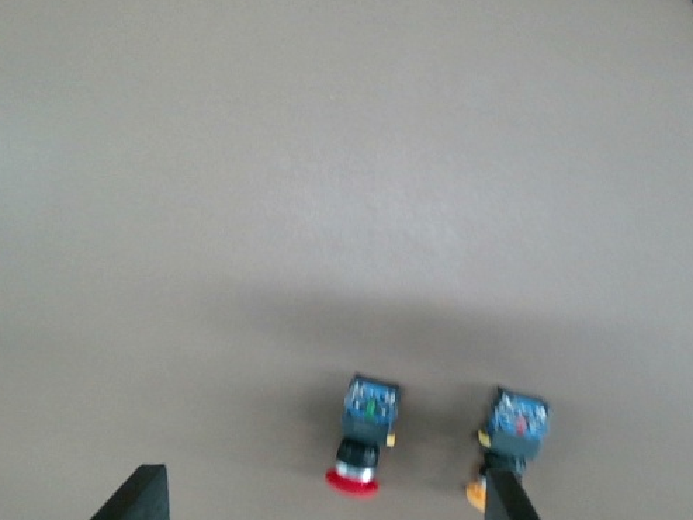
Looking through the camera, the red button @ [361, 437] is about 0.363 meters away.
The distance from the camera to point [616, 508] is 0.369 meters.
The distance between the lens and point [644, 308] is 0.366 meters.
